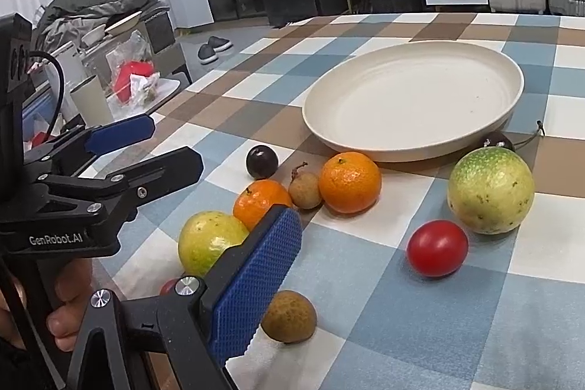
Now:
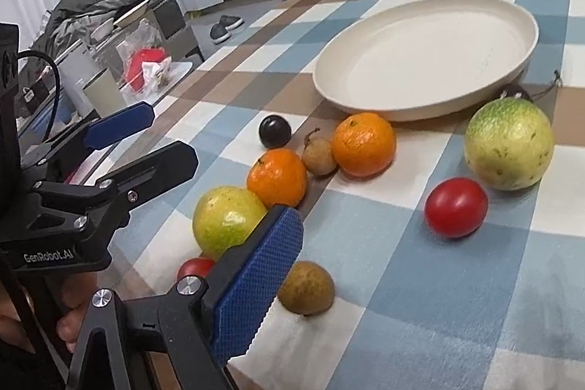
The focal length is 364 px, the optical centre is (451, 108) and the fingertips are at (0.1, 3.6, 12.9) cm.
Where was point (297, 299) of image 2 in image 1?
[280, 327]
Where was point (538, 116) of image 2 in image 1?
[520, 165]
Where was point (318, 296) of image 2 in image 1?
[301, 325]
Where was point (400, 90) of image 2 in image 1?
[386, 131]
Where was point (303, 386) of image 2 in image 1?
out of view
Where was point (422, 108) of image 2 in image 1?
[409, 151]
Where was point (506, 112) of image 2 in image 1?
[490, 161]
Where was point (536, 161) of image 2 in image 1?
[516, 208]
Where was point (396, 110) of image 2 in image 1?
[382, 151]
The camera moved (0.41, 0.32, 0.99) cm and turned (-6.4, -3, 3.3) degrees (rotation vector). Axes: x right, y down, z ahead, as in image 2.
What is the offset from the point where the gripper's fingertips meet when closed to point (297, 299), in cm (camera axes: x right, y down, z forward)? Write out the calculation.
In image 1: (280, 327)
Lens distortion: too large to triangulate
Depth by eye ≈ 15.8 cm
Right of the camera ≈ -8.0 cm
Down from the camera ≈ 9.9 cm
Offset = (right, down, depth) − fingertips = (-8.0, 9.9, 15.8) − (0.1, 3.6, 12.9) = (-8.1, 6.3, 2.9) cm
Between the fingers? no
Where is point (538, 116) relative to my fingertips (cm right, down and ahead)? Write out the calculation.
In image 1: (520, 165)
Lens distortion: small
Corrected for the turn = (520, 165) rotated by (6.4, 3, -3.3) degrees = (541, 120)
Parallax in y = 120 − 116 = 4 px, too small to triangulate
Depth by eye ≈ 20.3 cm
Right of the camera ≈ 5.0 cm
Down from the camera ≈ 0.5 cm
Offset = (right, down, depth) − fingertips = (5.0, 0.5, 20.3) − (0.1, 3.6, 12.9) = (4.9, -3.1, 7.4) cm
Between the fingers? no
